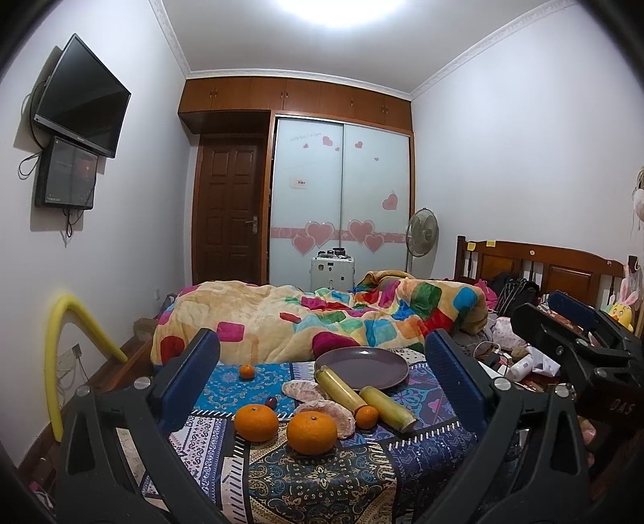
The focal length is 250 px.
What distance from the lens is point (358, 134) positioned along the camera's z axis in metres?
2.33

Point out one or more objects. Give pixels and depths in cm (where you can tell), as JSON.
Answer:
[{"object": "small dark red fruit", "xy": [271, 401], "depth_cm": 35.8}, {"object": "yellow foam tube", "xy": [52, 356]}, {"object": "patterned cloth", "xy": [322, 475]}, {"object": "colourful quilt", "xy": [322, 318]}, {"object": "purple plate", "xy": [362, 367], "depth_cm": 50.0}]

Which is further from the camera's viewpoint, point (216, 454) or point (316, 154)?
point (316, 154)

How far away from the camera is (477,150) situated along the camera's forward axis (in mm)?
1521

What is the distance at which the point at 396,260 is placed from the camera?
2.52 m

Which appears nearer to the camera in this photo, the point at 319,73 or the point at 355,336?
the point at 355,336

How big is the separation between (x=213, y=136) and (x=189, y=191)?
2.454ft

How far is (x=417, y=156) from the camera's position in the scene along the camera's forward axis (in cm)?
239.8

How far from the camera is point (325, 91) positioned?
2.17m

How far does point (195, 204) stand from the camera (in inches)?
103.63

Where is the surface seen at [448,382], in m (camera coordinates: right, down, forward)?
(0.052, 0.050, 0.083)

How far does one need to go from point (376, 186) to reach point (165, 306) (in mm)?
2444

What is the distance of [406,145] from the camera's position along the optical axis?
8.005ft

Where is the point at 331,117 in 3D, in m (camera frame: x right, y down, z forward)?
(0.085, -1.442, 2.218)

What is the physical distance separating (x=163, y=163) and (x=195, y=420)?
7.597 feet

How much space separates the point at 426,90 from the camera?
2.04 meters

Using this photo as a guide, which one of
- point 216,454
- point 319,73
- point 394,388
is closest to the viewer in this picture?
point 216,454

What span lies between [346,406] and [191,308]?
695 millimetres
